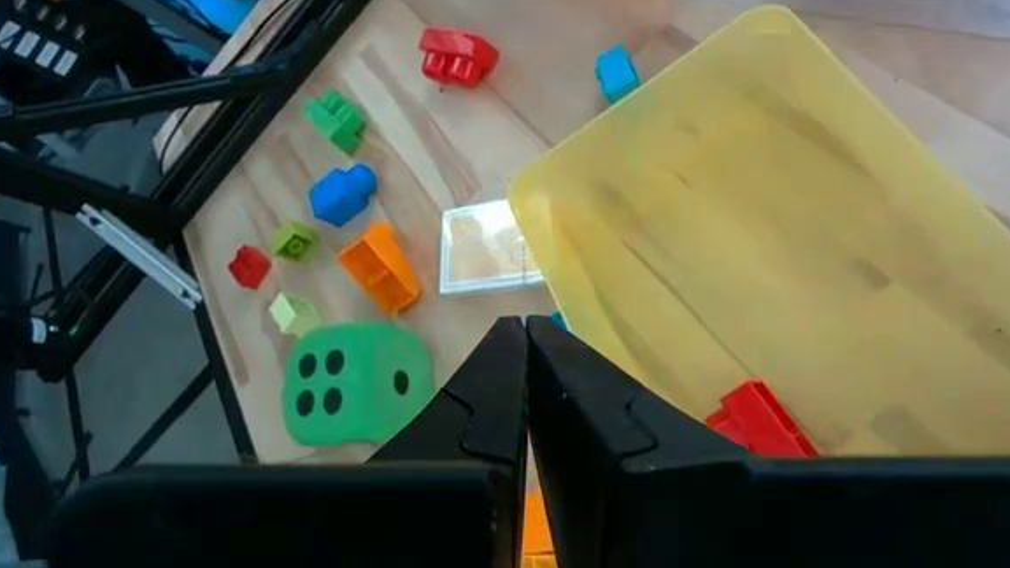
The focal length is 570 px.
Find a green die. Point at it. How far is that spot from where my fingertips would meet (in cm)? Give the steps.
Where the fingertips would meet: at (535, 351), depth ~ 10.9 cm
Green die: at (360, 384), depth ~ 37.7 cm
Ahead = object depth - fingertip depth = 37.7 - 10.9 = 26.8 cm
Right of the fingertips ~ -8.9 cm
Down from the fingertips ~ 6.8 cm
Straight-line distance = sqrt(ahead**2 + right**2 + down**2) = sqrt(26.8**2 + (-8.9)**2 + 6.8**2) = 29.0 cm
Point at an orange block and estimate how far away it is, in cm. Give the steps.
Pixel: (374, 262)
Edges: (360, 239), (412, 301)
Size in the image = sqrt((412 - 360)**2 + (301 - 239)**2) = 81 px
Real size ~ 6.3 cm
Distance = focal length * real size / size in the image = 570 * 6.3 / 81 = 44.3 cm
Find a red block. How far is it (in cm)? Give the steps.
Pixel: (460, 55)
Edges: (425, 53), (494, 64)
Size in the image = sqrt((494 - 425)**2 + (64 - 53)**2) = 70 px
Real size ~ 6.3 cm
Distance = focal length * real size / size in the image = 570 * 6.3 / 70 = 51.3 cm
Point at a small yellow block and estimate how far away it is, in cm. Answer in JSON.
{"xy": [293, 312], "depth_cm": 50.2}
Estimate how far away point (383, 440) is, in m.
0.383
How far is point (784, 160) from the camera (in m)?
0.348
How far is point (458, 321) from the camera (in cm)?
44.1
